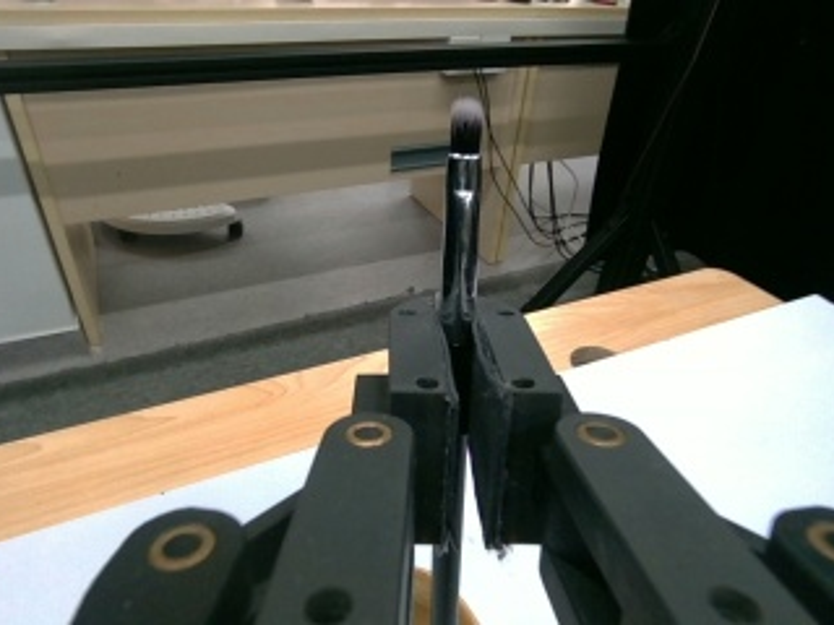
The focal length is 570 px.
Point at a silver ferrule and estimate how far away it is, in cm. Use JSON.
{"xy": [465, 162], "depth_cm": 9.4}
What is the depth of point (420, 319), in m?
0.103
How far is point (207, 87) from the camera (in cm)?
118.6
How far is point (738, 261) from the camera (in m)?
1.423
